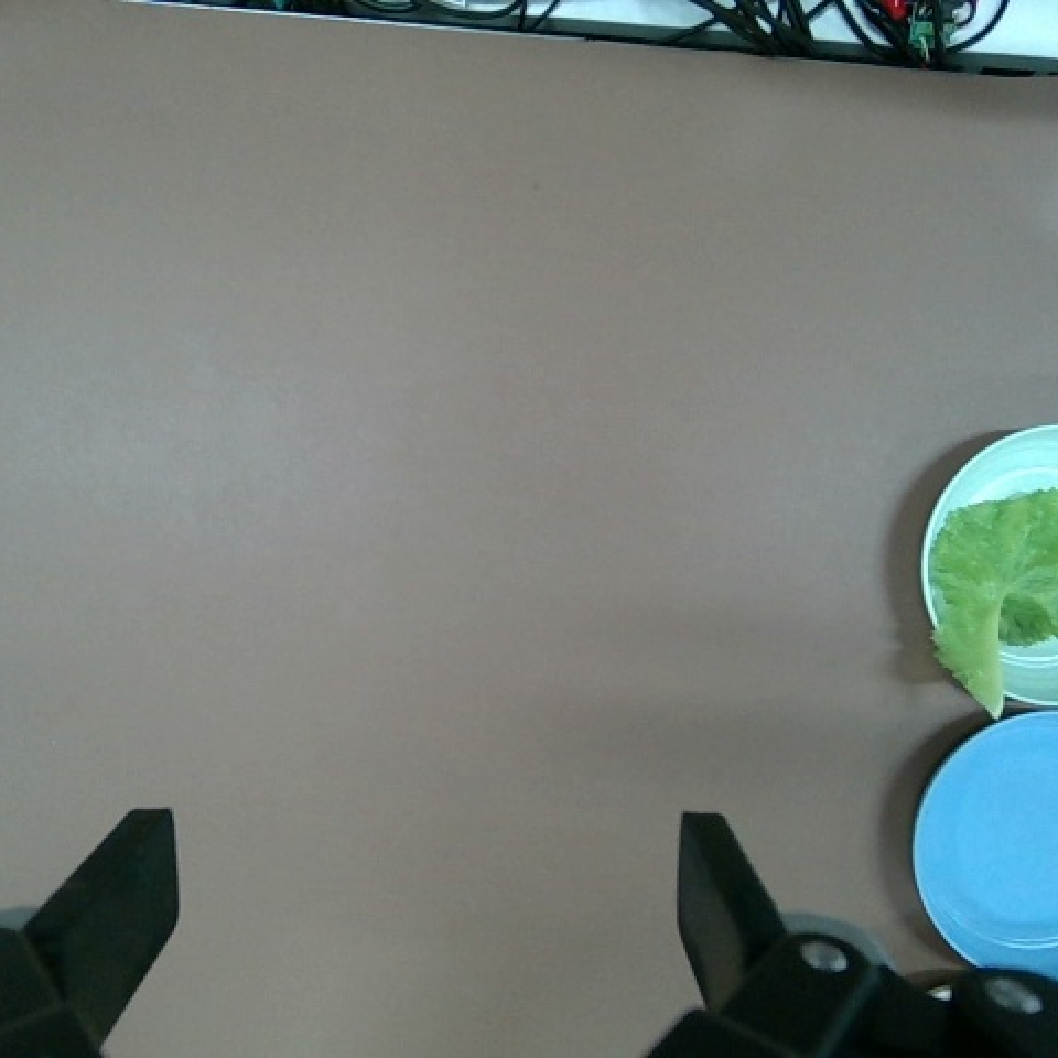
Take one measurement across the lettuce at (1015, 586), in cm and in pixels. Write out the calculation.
Actual size ≈ 11.0 cm
Opposite edges: (955, 511), (1054, 635)
Apparent size = √((1054 - 955)² + (635 - 511)²) = 159 px
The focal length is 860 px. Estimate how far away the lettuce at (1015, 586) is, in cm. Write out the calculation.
Depth = focal length × actual size / apparent size = 860 × 11.0 / 159 = 59.5 cm
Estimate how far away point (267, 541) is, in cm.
61.8
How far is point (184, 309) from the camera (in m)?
0.612
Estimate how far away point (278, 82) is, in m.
0.609
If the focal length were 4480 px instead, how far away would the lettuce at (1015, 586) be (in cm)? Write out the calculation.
Depth = focal length × actual size / apparent size = 4480 × 11.0 / 159 = 309.9 cm
